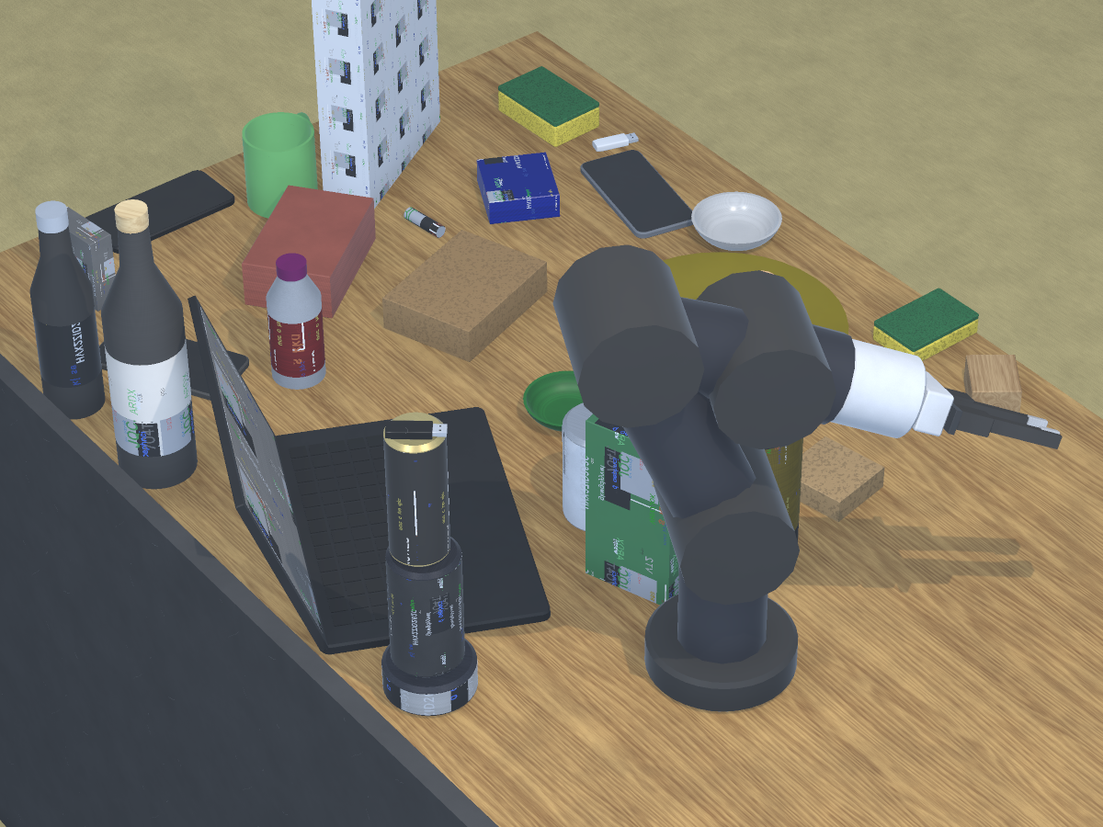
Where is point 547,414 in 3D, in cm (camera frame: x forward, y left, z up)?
(320.2, 0.4, -0.1)

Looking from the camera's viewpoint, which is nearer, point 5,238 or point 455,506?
point 455,506

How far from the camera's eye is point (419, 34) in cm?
349.9

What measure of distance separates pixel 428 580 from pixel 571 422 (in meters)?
0.299

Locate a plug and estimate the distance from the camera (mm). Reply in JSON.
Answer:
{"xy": [614, 141], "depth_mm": 3572}

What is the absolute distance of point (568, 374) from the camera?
3227mm

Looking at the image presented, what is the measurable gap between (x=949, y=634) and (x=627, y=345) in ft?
1.713

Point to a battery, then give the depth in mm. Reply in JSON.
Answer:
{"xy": [425, 222], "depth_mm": 3447}

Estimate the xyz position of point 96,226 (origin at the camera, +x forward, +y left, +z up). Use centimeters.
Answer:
(332.0, 46.4, 19.1)

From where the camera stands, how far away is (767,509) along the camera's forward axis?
275.7 centimetres

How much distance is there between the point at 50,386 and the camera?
3.190 meters

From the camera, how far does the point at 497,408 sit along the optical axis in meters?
3.217

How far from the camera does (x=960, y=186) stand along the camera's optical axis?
4.586 metres

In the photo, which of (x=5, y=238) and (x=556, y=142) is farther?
(x=5, y=238)

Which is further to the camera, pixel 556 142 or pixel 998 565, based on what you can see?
pixel 556 142

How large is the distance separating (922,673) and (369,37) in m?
0.928

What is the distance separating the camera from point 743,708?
287.2 centimetres

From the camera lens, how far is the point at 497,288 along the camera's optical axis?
330.7cm

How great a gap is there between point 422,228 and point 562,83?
0.927 ft
